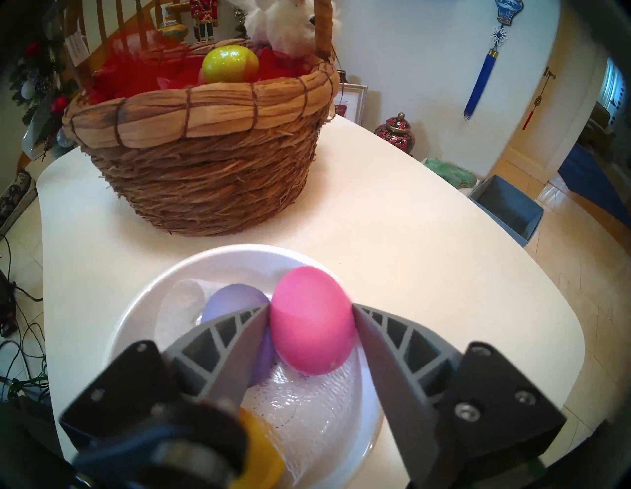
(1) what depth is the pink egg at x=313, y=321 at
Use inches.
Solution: Around 4.2 in
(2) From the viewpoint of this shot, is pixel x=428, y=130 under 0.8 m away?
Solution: No
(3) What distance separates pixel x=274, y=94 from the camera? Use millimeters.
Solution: Around 134 mm
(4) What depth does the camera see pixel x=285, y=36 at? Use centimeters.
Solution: Around 19.2 cm
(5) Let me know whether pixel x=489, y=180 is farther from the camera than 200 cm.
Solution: No
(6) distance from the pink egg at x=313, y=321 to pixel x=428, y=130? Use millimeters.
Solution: Around 1434 mm
